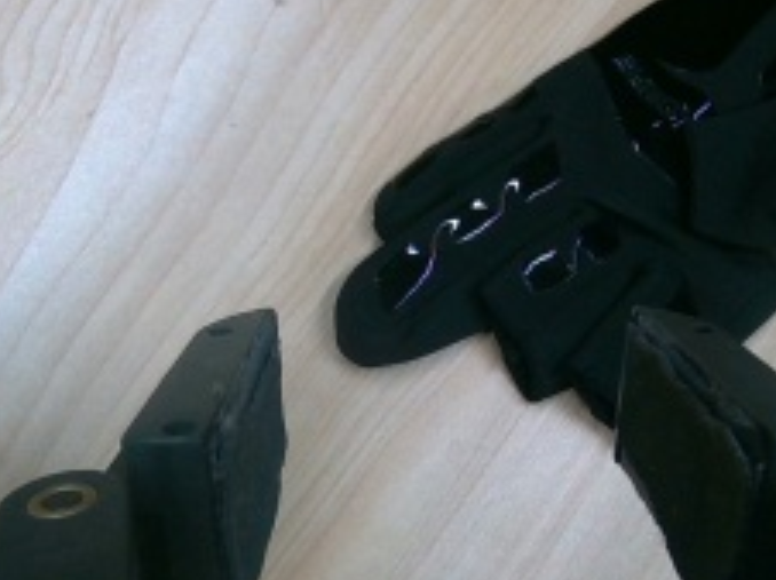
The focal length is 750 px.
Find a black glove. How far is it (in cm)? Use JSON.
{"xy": [691, 169], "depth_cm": 20.6}
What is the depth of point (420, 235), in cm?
19.5
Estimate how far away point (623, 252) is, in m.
0.20
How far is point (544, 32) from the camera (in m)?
0.23
